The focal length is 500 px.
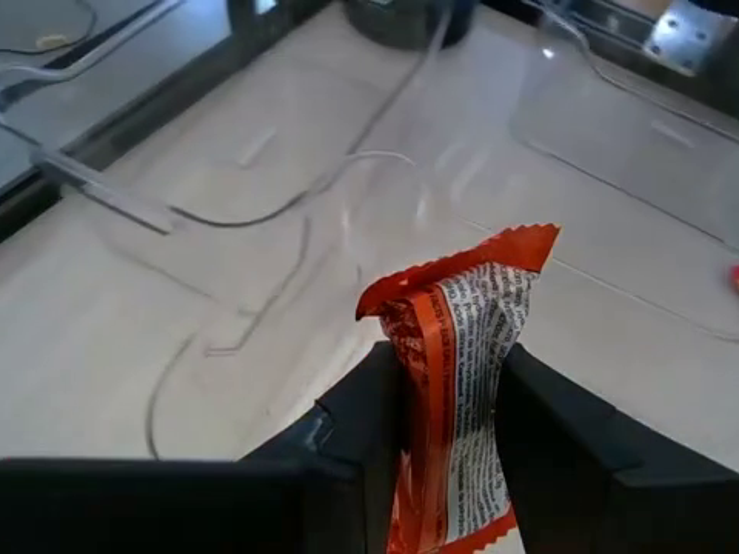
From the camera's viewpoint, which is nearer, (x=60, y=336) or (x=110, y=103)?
(x=60, y=336)

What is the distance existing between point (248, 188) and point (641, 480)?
340 mm

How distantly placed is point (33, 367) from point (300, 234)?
0.569 feet

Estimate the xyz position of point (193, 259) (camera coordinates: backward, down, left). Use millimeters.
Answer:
(-326, -11, 114)

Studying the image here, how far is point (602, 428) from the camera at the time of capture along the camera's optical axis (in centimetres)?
6.6

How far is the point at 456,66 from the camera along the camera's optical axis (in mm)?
453

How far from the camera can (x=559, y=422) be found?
0.068 m

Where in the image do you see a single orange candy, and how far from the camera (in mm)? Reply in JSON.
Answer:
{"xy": [454, 393], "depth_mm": 91}

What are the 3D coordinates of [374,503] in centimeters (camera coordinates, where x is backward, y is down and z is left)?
(-7.2, 3.3, -0.1)

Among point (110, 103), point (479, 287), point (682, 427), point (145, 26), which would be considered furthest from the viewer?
point (145, 26)

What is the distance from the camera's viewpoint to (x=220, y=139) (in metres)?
0.384

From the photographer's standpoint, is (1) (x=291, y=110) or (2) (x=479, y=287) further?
(1) (x=291, y=110)

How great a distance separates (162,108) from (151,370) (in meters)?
0.209

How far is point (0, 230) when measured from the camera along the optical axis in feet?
1.043

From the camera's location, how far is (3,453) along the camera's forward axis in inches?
10.17

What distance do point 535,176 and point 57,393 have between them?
35.2 cm

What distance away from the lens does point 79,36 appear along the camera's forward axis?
1.812 meters

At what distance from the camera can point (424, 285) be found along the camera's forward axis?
0.314 ft
